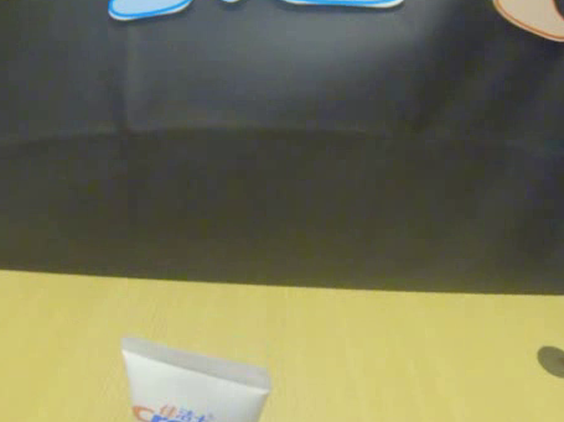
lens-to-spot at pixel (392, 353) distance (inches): 13
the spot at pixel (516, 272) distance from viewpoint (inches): 20
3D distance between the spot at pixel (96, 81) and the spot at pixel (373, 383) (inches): 20
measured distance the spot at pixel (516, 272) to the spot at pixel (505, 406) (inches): 12
